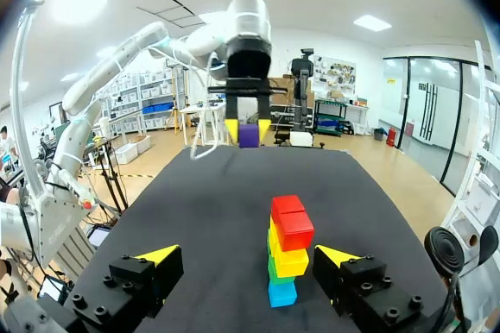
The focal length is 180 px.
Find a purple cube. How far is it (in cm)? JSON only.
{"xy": [247, 130], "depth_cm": 25.7}
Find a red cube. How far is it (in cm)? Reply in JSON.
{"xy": [295, 229], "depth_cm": 17.3}
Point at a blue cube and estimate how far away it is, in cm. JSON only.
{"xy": [281, 293], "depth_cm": 19.3}
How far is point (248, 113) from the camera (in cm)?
403.2
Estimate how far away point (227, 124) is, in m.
0.27
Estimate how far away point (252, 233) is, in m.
0.32
